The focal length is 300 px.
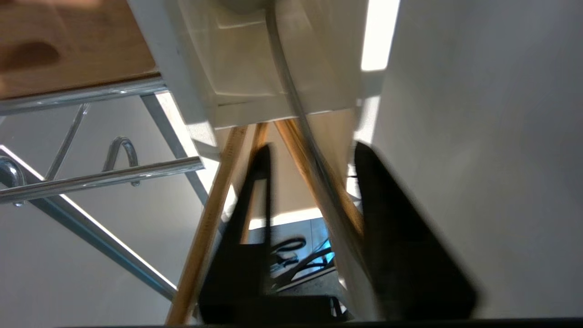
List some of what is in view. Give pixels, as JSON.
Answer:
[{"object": "blurred slim silver handle", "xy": [332, 205]}, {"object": "light-wood chopstick", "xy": [296, 146]}, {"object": "white utensil cup", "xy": [255, 58]}]

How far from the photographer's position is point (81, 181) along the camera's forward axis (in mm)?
161
